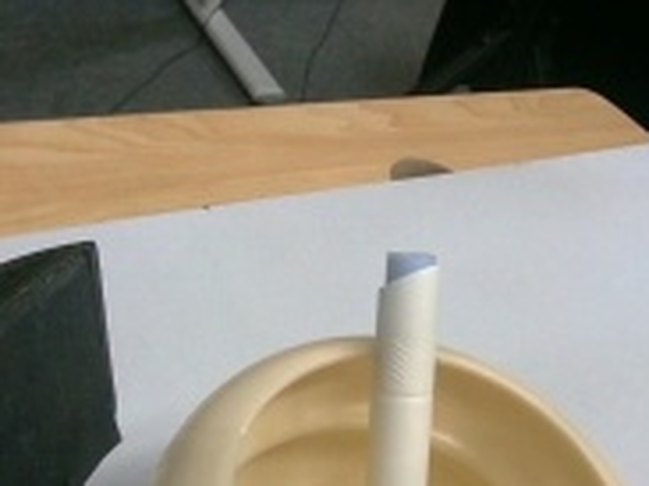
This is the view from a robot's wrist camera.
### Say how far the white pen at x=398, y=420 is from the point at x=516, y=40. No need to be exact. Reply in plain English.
Just about 1.41 m.

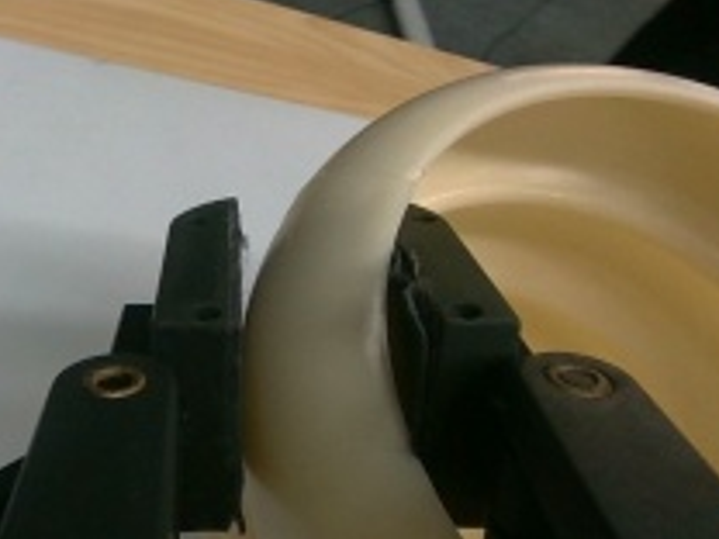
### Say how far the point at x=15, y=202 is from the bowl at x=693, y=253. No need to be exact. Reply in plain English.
Just about 0.18 m.

